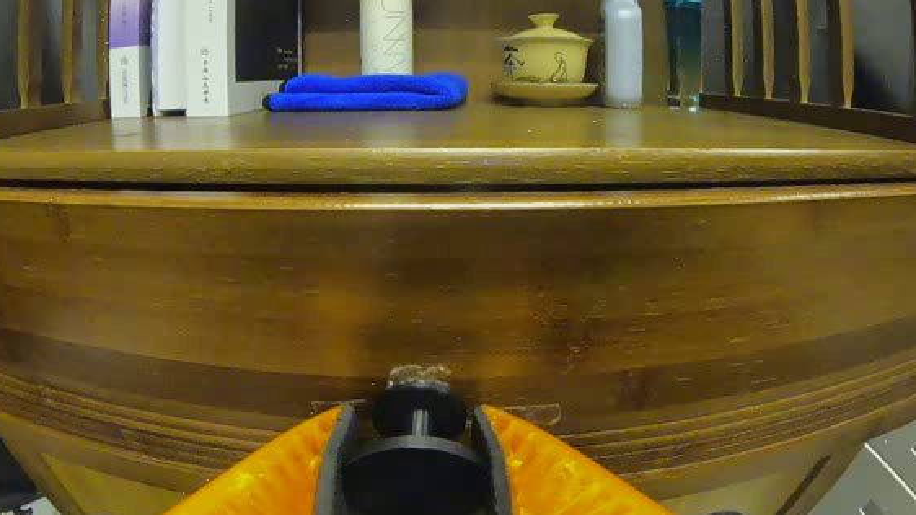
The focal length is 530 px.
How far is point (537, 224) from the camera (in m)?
0.134
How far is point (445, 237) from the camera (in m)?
0.136
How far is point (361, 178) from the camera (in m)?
0.178
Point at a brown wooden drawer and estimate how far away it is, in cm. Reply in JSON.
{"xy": [431, 297], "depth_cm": 14.0}
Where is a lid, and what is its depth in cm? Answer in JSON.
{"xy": [545, 30], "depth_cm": 40.5}
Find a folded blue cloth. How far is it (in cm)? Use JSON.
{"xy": [369, 92], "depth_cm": 37.6}
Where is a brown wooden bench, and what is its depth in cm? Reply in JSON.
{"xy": [431, 150], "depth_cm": 17.8}
